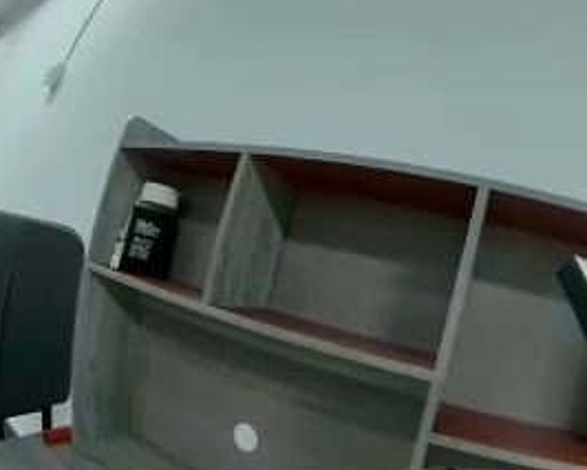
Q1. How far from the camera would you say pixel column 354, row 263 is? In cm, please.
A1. The depth is 48.7 cm.

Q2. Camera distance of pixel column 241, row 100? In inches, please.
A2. The depth is 27.6 in.

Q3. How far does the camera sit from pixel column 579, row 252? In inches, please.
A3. That's 12.6 in.

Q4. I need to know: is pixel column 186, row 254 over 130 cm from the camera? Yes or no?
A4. no

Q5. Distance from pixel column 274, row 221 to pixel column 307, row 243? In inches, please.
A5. I get 2.4 in.

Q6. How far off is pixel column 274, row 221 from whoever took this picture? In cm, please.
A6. Somewhere near 53.6 cm.

